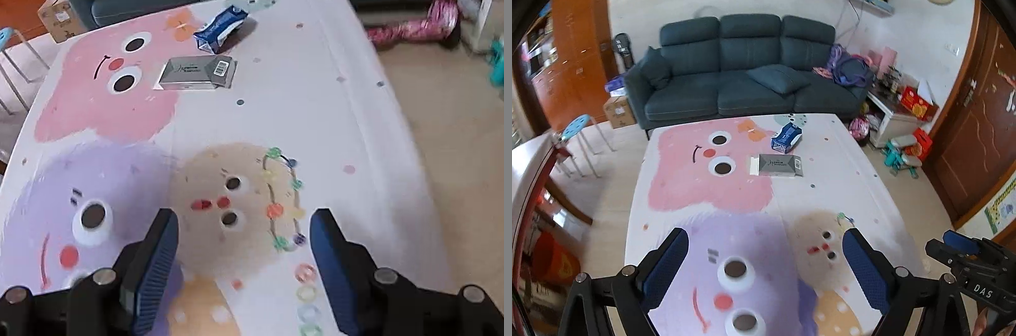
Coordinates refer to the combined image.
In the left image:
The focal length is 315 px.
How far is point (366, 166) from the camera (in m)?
0.345
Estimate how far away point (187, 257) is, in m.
0.318
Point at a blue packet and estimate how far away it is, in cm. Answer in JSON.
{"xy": [221, 28], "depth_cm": 48.7}
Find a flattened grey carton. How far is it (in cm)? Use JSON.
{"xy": [198, 73], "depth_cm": 45.5}
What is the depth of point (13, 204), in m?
0.395
